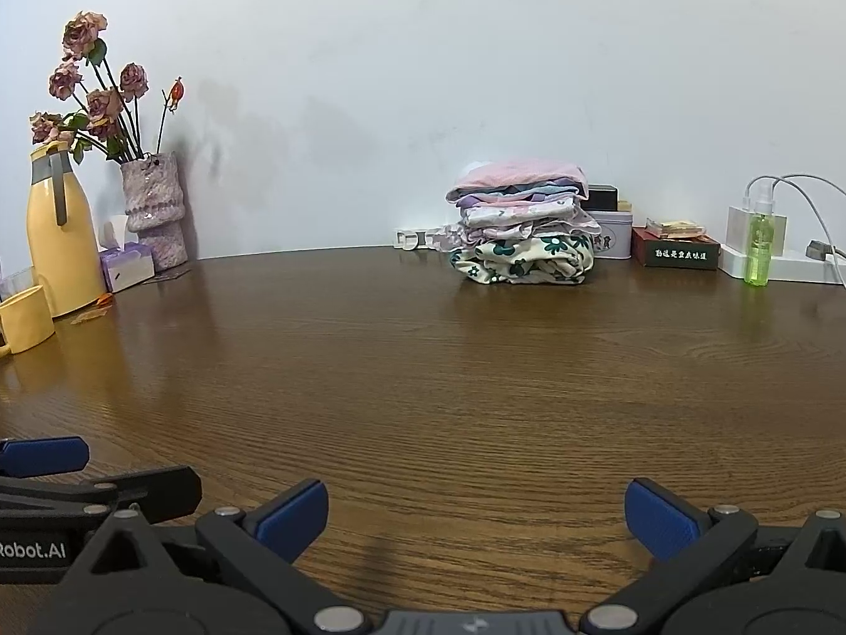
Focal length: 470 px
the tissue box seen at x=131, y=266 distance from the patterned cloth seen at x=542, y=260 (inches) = 29.4
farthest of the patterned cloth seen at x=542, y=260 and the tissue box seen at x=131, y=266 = tissue box
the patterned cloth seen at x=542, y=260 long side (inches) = 6.1
